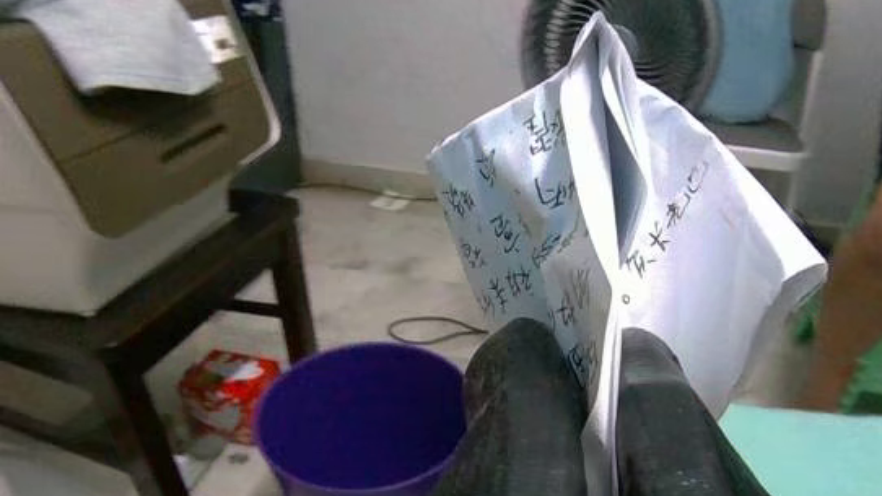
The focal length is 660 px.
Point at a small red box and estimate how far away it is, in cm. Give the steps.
Location: (222, 387)
Edge pixels: (215, 433), (235, 353)
Apparent span = sqrt((235 - 215)^2 + (433 - 353)^2) = 82 px
Real span ≈ 14.1 cm
Distance = focal length * real span / apparent span = 660 * 14.1 / 82 = 113.5 cm
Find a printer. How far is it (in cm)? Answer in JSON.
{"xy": [117, 173], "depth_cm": 63.4}
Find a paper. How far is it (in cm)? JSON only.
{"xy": [602, 213], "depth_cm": 8.6}
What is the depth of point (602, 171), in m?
0.089
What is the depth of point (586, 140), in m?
0.091
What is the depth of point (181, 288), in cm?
78.5
